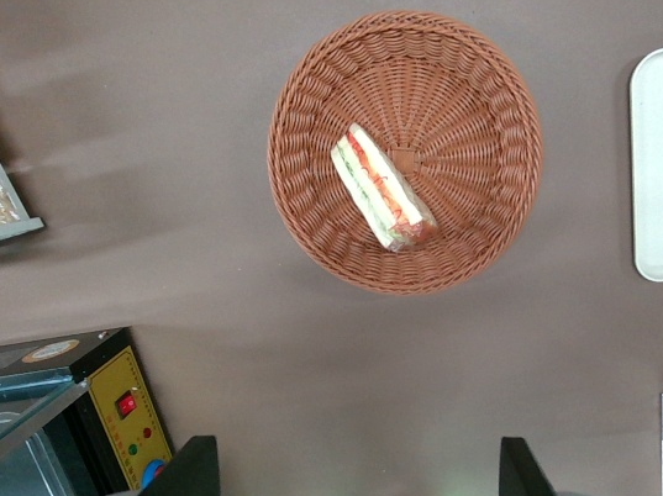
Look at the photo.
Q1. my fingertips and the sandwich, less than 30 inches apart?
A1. Yes.

